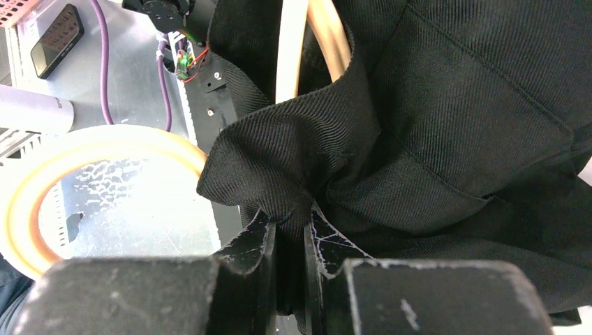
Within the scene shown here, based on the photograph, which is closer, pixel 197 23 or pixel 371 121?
pixel 371 121

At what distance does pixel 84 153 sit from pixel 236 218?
325 millimetres

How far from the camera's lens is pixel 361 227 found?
163 mm

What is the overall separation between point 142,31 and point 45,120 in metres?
0.239

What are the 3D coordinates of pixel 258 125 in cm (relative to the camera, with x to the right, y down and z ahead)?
(-1.2, -1.4, 9.9)

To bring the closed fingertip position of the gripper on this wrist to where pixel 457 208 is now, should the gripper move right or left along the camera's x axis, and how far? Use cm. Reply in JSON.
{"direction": "right", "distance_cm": 8.9}

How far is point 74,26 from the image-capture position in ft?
1.891

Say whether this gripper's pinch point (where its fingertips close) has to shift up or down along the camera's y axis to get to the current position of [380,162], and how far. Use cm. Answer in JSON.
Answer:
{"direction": "up", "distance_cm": 2.0}

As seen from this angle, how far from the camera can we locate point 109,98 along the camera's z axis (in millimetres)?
539

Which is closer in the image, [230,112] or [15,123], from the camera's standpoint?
[230,112]

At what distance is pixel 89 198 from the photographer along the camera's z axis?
1.790 ft

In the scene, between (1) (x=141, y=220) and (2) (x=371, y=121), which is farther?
(1) (x=141, y=220)

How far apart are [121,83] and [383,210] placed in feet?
1.767

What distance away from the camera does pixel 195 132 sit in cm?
45.0

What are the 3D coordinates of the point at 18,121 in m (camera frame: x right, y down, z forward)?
(-0.464, -0.079, 0.504)

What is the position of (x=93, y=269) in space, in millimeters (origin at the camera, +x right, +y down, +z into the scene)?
(-23, 11, 34)

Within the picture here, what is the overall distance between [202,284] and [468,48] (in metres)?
0.148

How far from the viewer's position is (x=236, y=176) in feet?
0.341

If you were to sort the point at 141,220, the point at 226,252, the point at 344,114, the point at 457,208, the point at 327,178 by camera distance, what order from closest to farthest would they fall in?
the point at 226,252 → the point at 344,114 → the point at 327,178 → the point at 457,208 → the point at 141,220

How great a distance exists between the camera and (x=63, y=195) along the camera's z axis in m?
0.578

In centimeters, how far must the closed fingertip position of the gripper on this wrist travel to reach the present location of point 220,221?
29.8

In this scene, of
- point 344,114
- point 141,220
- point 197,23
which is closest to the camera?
point 344,114

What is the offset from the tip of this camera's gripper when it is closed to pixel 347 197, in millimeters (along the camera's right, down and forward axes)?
(28, -2, 3)

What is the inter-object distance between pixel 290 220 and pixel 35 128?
0.634 meters

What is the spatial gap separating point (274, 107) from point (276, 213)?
0.038 m

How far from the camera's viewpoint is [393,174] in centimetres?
15.3

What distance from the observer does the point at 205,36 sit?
16.60 inches
